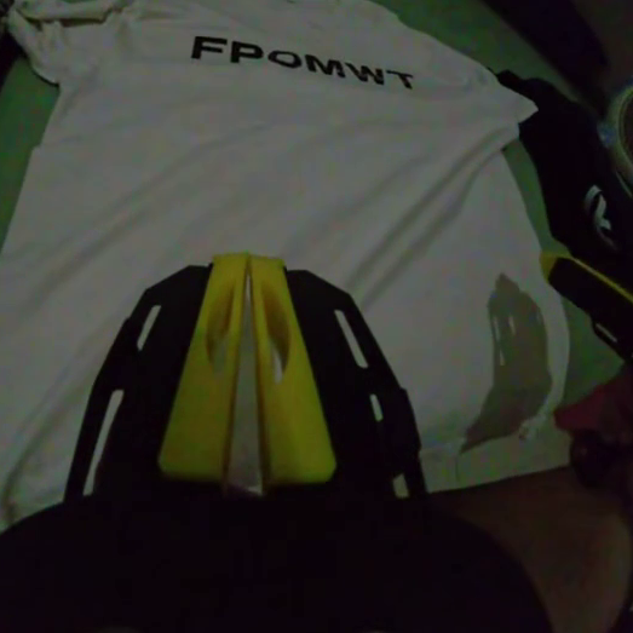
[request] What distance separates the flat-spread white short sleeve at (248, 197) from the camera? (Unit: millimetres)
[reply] 433 mm.
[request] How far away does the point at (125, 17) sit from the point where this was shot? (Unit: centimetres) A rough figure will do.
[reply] 44 cm.
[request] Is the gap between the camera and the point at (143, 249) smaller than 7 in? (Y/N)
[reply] N.
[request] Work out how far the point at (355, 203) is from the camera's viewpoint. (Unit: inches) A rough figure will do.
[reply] 19 in.
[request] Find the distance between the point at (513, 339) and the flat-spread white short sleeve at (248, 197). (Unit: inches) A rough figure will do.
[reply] 18 in.
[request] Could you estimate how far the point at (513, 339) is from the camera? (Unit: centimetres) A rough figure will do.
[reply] 52 cm.
